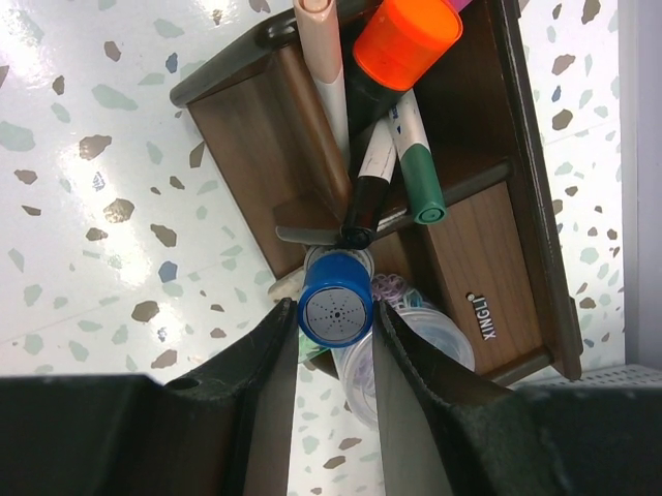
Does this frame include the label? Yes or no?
yes
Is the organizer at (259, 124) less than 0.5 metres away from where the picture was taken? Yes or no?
yes
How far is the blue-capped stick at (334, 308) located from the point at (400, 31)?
~0.093 metres
